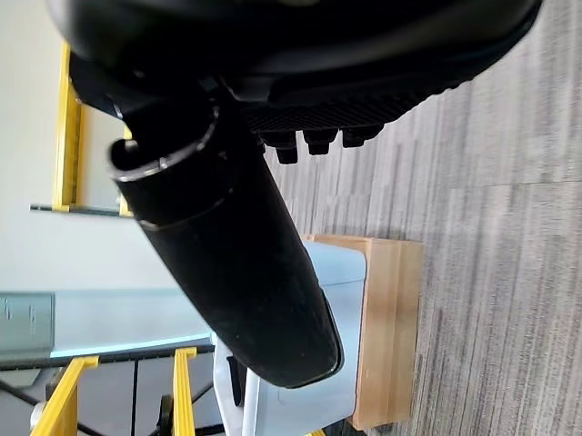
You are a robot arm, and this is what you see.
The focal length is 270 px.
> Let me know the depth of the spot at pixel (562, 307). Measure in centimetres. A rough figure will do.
Close to 49 cm.
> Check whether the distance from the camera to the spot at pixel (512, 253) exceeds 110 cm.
nope
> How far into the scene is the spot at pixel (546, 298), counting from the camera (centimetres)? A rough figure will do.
That's 52 cm.
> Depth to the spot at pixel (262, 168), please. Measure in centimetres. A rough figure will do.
Around 6 cm.
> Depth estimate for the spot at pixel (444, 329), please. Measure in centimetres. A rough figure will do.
Somewhere near 71 cm.
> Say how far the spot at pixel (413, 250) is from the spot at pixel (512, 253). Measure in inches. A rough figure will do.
Around 8 in.
